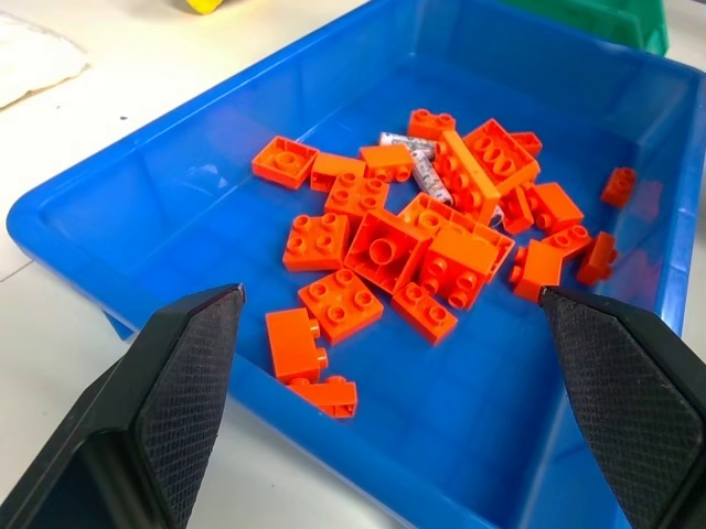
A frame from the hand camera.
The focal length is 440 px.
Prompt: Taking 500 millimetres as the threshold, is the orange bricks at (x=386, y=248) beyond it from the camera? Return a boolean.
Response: false

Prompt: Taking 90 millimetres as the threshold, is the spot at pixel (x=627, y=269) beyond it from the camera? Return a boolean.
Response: true

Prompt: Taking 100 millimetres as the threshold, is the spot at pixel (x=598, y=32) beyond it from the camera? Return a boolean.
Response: true

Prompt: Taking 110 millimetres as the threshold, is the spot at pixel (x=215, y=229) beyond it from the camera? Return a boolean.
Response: true

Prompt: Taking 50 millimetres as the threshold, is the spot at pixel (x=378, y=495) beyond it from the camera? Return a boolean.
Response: true

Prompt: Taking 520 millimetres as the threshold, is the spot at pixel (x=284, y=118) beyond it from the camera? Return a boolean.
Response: false

